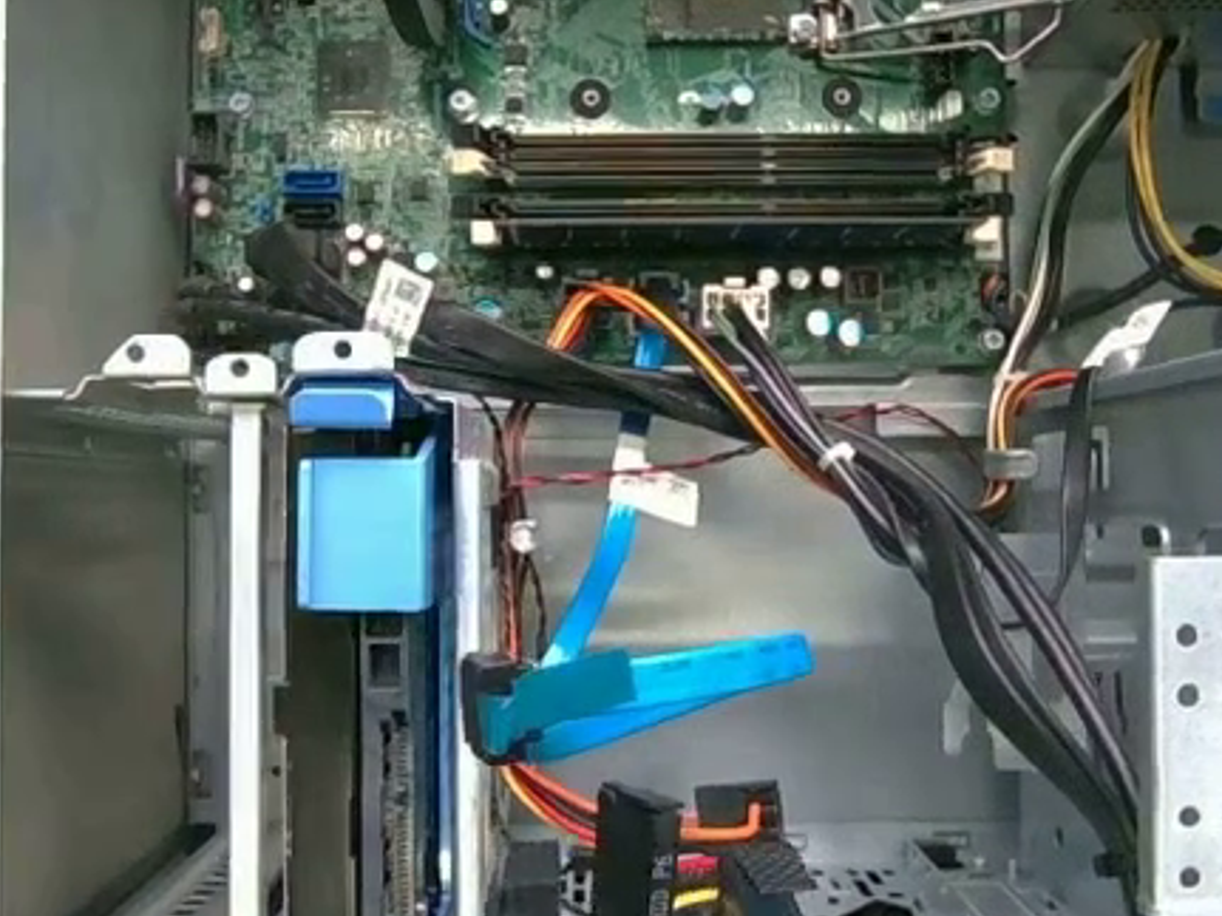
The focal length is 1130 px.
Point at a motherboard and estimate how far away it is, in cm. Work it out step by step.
Pixel: (551, 29)
Edges: (197, 50), (1007, 71)
Size in the image = sqrt((1007 - 197)^2 + (71 - 50)^2) = 810 px
Actual size: about 24.1 cm
Distance = focal length * actual size / size in the image = 1130 * 24.1 / 810 = 33.6 cm
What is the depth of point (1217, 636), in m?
0.185
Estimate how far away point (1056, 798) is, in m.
0.311
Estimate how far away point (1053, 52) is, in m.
0.333
